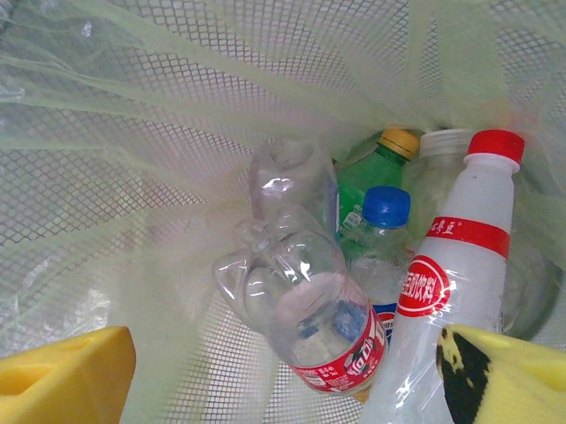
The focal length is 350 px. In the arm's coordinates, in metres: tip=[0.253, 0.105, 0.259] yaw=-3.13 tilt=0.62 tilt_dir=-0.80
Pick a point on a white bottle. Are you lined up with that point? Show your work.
White bottle: at (455, 278)
Going straight down, the gripper lands at: (388, 258)
Offset right in the picture ≈ 0.041 m
Offset up in the picture ≈ -0.003 m
Picture right, in the arm's axes = (cos(yaw), sin(yaw)) = (cos(-3.13), sin(-3.13)) = (-1.000, -0.012)
Picture up, in the arm's axes = (-sin(yaw), cos(yaw)) = (0.012, -1.000)
Move = offset right × picture right + offset up × picture up = 0.041 × (-1.000, -0.012) + (-0.003) × (0.012, -1.000) = (-0.041, 0.003) m
Target = tip + move = (0.253, 0.105) + (-0.041, 0.003) = (0.212, 0.108) m
Distance to move = √((-0.041)² + 0.003²) = 0.041 m
Lined up (within 0.02 m)? 0.041 ≥ 0.02, so no
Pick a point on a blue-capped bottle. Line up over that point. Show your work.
Blue-capped bottle: at (376, 246)
Going straight down, the gripper lands at: (388, 258)
Offset right in the picture ≈ -0.009 m
Offset up in the picture ≈ 0.007 m
Picture right, in the arm's axes = (cos(yaw), sin(yaw)) = (cos(-3.13), sin(-3.13)) = (-1.000, -0.012)
Picture up, in the arm's axes = (-sin(yaw), cos(yaw)) = (0.012, -1.000)
Move = offset right × picture right + offset up × picture up = -0.009 × (-1.000, -0.012) + 0.007 × (0.012, -1.000) = (0.009, -0.007) m
Target = tip + move = (0.253, 0.105) + (0.009, -0.007) = (0.262, 0.098) m
Distance to move = √(0.009² + (-0.007)²) = 0.011 m
Lined up before the move (within 0.02 m)? 0.011 < 0.02, so yes
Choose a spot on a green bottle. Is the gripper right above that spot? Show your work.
Green bottle: at (380, 168)
Going straight down, the gripper lands at: (388, 258)
Offset right in the picture ≈ -0.012 m
Offset up in the picture ≈ 0.066 m
Picture right, in the arm's axes = (cos(yaw), sin(yaw)) = (cos(-3.13), sin(-3.13)) = (-1.000, -0.012)
Picture up, in the arm's axes = (-sin(yaw), cos(yaw)) = (0.012, -1.000)
Move = offset right × picture right + offset up × picture up = -0.012 × (-1.000, -0.012) + 0.066 × (0.012, -1.000) = (0.013, -0.066) m
Target = tip + move = (0.253, 0.105) + (0.013, -0.066) = (0.266, 0.039) m
Distance to move = √(0.013² + (-0.066)²) = 0.067 m
Lined up (within 0.02 m)? 0.067 ≥ 0.02, so no
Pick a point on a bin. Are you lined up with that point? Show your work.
Bin: at (140, 103)
Going straight down, the gripper lands at: (388, 258)
Offset right in the picture ≈ -0.067 m
Offset up in the picture ≈ 0.077 m
Picture right, in the arm's axes = (cos(yaw), sin(yaw)) = (cos(-3.13), sin(-3.13)) = (-1.000, -0.012)
Picture up, in the arm's axes = (-sin(yaw), cos(yaw)) = (0.012, -1.000)
Move = offset right × picture right + offset up × picture up = -0.067 × (-1.000, -0.012) + 0.077 × (0.012, -1.000) = (0.068, -0.076) m
Target = tip + move = (0.253, 0.105) + (0.068, -0.076) = (0.321, 0.029) m
Distance to move = √(0.068² + (-0.076)²) = 0.102 m
Lined up (within 0.02 m)? 0.102 ≥ 0.02, so no
